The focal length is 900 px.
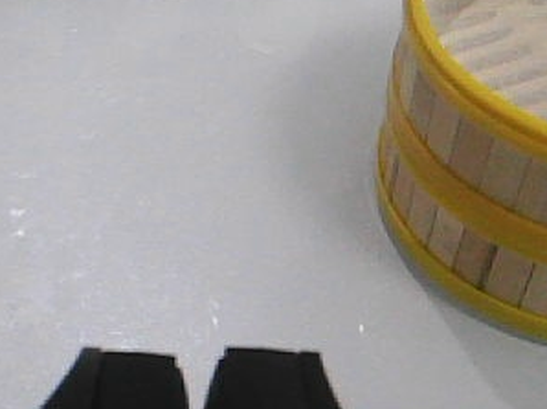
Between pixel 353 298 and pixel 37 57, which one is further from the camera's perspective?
pixel 37 57

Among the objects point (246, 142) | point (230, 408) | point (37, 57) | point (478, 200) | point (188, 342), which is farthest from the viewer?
point (37, 57)

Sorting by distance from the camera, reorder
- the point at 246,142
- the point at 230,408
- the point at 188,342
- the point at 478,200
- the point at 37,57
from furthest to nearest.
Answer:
the point at 37,57
the point at 246,142
the point at 188,342
the point at 478,200
the point at 230,408

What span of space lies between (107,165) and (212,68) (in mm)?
108

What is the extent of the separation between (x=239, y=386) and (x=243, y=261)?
1.241 ft

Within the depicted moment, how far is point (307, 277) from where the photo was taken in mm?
477

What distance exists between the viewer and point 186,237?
493 mm

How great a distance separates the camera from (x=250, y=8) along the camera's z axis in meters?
0.633

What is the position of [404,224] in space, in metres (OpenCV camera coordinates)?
(0.069, 0.011, 0.481)

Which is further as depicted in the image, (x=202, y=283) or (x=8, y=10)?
(x=8, y=10)

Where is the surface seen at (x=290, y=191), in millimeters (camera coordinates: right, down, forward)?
(10, -7, 518)

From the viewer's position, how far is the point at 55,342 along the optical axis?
1.461 feet

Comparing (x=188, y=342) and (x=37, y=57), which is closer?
(x=188, y=342)

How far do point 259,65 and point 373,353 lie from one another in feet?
0.744

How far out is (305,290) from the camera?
0.472 meters

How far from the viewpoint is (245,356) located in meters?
0.113

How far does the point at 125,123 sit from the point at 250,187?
9.4 centimetres

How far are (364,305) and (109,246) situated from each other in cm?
14.1

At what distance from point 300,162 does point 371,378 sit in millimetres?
149

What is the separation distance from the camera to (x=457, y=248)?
0.449 metres

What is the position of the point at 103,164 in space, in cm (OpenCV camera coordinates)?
(-10.1, -2.4, 52.9)

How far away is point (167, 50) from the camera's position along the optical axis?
1.971 feet

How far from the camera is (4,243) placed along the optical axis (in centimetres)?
48.7
